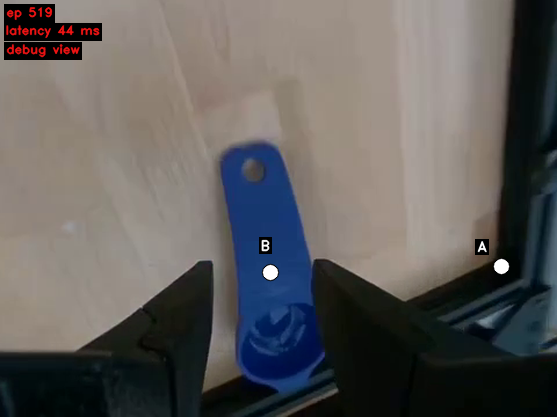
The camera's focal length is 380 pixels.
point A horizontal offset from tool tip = Right: 6 inches.
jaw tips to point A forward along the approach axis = 4 inches.
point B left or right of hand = Right.
